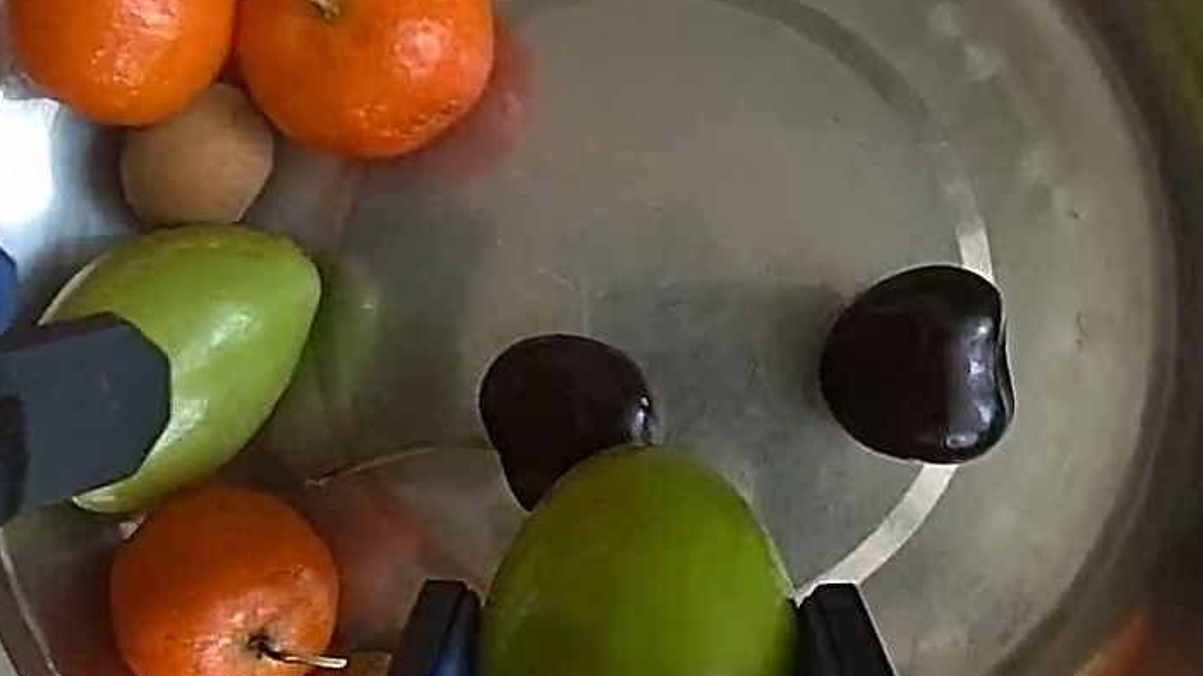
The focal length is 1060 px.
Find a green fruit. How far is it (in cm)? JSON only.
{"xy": [640, 621], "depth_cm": 10.3}
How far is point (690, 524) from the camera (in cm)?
11.2
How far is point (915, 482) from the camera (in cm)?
17.0
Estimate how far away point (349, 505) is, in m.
0.175
